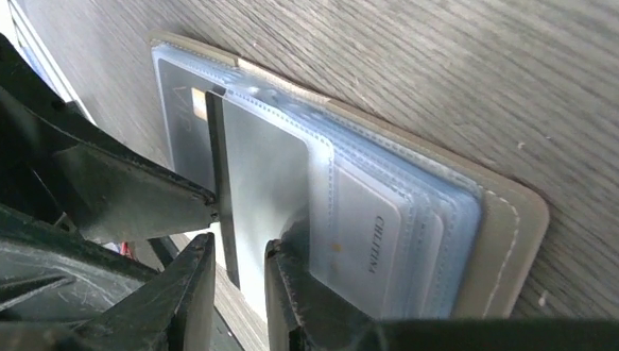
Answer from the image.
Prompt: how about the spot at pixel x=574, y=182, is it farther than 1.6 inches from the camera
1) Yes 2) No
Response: 1) Yes

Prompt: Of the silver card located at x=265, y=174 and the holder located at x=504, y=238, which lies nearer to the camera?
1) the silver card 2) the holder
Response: 2) the holder

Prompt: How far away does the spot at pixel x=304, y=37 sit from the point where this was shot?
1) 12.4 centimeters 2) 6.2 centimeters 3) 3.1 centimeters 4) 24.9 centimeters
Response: 1) 12.4 centimeters

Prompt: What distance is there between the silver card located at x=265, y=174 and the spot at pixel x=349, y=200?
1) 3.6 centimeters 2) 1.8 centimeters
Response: 1) 3.6 centimeters

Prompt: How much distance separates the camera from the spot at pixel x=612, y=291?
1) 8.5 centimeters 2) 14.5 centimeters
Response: 1) 8.5 centimeters

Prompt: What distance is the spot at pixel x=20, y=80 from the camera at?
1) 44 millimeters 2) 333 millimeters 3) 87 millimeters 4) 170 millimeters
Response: 4) 170 millimeters

